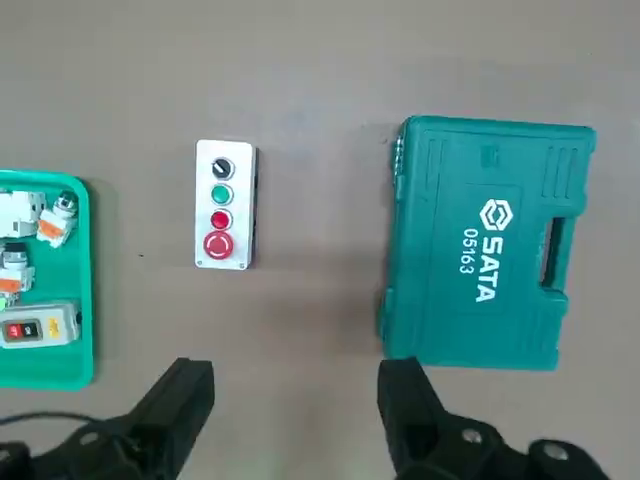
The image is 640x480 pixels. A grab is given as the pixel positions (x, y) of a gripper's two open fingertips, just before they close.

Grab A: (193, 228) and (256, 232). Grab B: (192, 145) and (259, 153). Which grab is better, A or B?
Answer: A

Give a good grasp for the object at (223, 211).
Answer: [[193, 203], [259, 207]]

